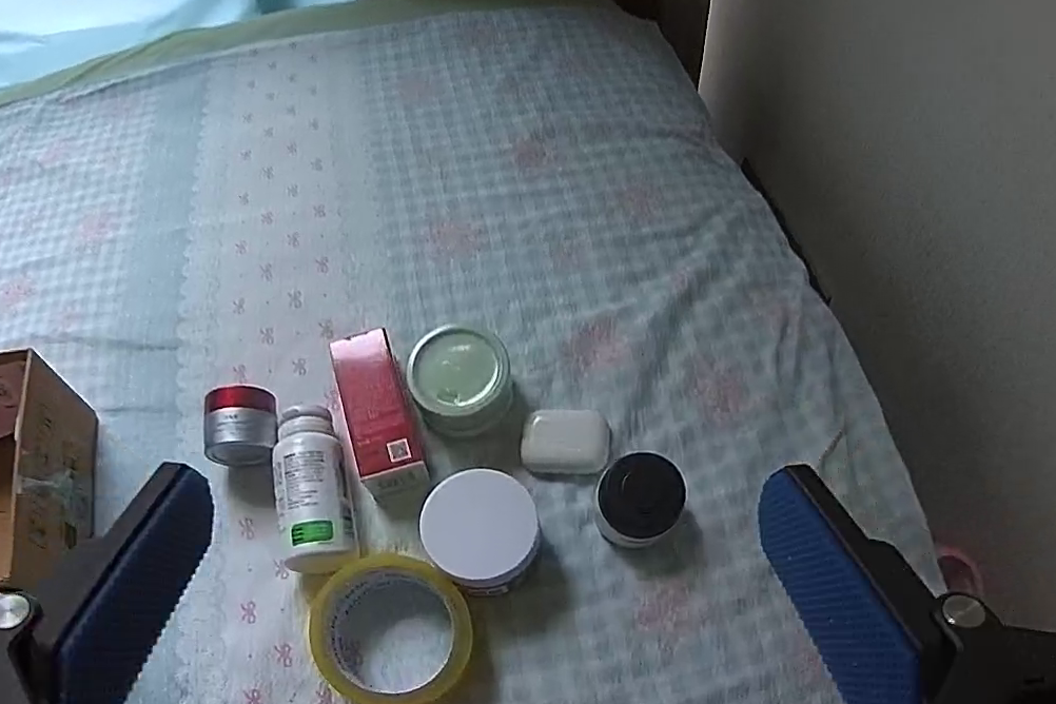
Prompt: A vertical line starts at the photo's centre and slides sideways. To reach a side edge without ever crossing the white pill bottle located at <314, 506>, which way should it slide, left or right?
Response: right

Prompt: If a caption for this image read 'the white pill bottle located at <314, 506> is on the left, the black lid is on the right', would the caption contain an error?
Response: no

